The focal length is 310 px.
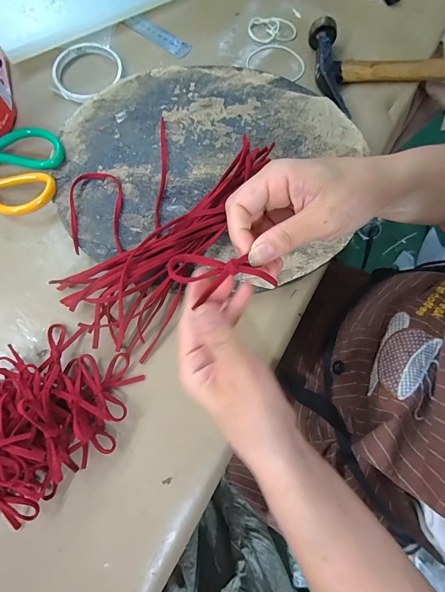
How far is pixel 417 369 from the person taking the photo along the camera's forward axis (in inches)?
10.10

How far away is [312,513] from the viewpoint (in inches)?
7.70

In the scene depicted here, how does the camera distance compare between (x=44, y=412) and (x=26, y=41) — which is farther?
(x=26, y=41)

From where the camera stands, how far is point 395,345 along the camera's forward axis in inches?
10.80

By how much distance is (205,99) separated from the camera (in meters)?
0.38

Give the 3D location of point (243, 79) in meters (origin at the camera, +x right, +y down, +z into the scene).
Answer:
(0.025, -0.265, 0.384)

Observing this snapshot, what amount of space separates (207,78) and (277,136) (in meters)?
0.12

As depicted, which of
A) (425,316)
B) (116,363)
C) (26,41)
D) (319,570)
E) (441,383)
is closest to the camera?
(319,570)

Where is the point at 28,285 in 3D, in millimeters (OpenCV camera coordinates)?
(-210, -11, 340)

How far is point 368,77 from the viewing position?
1.267 feet

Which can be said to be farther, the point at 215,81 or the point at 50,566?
the point at 215,81

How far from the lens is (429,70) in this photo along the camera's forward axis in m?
0.38

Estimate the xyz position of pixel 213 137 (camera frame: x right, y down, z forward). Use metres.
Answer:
(-0.010, -0.184, 0.365)

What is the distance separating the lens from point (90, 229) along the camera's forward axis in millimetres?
339

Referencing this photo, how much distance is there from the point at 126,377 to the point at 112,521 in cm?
12.7

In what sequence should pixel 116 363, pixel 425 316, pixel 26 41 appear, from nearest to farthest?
pixel 425 316, pixel 116 363, pixel 26 41

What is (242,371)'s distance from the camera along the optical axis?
19.1 cm

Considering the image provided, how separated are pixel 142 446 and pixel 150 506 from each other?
5.1 cm

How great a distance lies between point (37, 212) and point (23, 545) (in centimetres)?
32.3

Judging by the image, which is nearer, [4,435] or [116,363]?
[4,435]

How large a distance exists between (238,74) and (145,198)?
19.9 centimetres

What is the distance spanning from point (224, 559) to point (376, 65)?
879mm

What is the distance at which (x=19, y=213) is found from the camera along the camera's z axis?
345mm
